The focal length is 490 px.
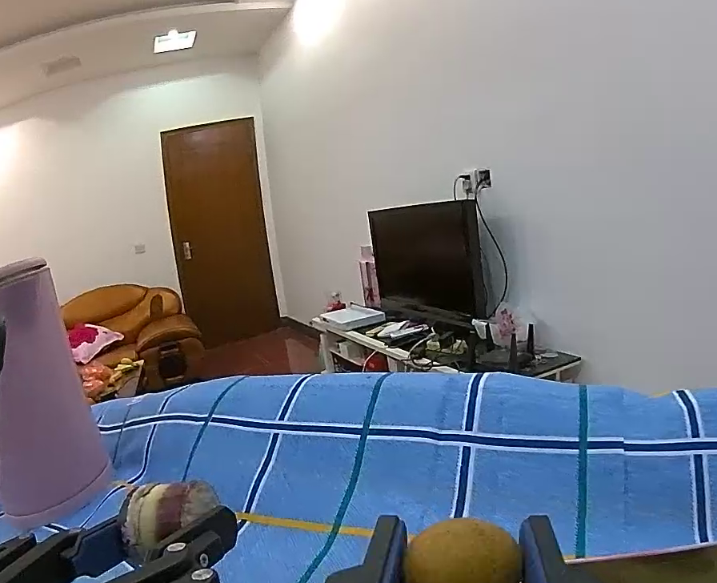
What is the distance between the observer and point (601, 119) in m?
1.285

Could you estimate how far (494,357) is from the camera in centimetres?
150.5

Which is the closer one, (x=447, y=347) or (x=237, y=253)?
(x=447, y=347)

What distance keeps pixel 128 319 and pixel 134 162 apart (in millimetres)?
1492

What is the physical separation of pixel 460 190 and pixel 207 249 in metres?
3.068

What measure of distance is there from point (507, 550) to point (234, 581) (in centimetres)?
23.1

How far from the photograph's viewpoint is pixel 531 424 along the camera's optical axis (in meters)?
0.300

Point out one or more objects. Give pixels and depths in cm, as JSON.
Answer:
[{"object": "round brown-green fruit", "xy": [463, 571], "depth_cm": 8.9}]

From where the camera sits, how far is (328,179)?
3209 mm

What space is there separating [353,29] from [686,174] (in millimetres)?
2177

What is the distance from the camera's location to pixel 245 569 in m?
0.269

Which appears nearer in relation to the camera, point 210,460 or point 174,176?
point 210,460

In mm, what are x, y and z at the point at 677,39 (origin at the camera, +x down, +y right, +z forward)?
(-737, 773, 991)

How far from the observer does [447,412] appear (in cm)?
33.5

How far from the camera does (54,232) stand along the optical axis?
148.76 inches

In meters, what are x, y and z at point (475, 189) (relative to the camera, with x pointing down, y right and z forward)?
(-0.404, 0.433, 1.841)

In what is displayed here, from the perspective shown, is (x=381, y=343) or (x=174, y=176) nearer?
(x=381, y=343)

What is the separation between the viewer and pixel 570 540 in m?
0.237
